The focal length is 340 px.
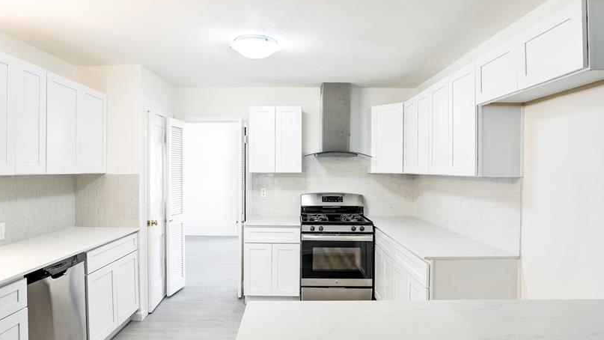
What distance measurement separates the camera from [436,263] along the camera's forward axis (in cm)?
235

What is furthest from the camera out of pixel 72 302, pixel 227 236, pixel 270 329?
pixel 227 236

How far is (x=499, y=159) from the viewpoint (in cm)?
232

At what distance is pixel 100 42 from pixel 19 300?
194cm

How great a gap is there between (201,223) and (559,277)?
6.64m

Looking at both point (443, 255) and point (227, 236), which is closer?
point (443, 255)

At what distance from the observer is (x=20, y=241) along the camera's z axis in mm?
2570

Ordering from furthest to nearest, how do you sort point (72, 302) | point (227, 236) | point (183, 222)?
point (227, 236) → point (183, 222) → point (72, 302)

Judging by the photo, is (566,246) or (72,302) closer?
(566,246)

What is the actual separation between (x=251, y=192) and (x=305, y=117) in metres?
1.15

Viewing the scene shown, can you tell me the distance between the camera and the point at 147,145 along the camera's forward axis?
3.46 m

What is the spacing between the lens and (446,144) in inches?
108

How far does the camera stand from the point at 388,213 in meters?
4.34

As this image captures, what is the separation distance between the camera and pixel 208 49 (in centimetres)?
288

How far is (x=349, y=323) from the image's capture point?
1.22 meters

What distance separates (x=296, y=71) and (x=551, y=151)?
233cm

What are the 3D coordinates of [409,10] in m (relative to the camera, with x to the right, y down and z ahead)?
(0.67, -1.00, 2.23)

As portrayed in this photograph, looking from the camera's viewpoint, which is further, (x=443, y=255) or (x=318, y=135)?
(x=318, y=135)

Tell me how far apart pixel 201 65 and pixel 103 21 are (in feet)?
3.51

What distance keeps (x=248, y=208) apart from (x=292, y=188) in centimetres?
60

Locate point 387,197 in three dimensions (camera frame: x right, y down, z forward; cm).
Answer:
(107, 35, 435)

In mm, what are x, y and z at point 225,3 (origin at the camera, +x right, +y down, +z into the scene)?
(-461, -996, 2092)

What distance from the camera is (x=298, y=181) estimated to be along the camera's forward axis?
169 inches
